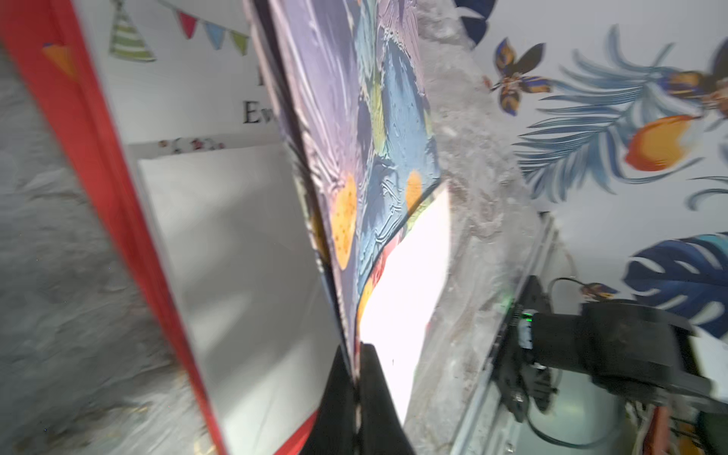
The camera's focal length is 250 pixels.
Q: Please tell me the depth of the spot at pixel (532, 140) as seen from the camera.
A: I'd estimate 53.0 cm.
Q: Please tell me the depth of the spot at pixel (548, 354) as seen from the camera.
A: I'd estimate 31.9 cm.
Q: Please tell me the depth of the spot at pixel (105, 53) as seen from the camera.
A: I'd estimate 13.6 cm.
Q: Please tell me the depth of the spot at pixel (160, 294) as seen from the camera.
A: I'd estimate 13.3 cm.
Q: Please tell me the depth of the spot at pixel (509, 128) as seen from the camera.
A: I'd estimate 55.5 cm.
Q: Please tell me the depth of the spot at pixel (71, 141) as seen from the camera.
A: I'd estimate 12.3 cm.
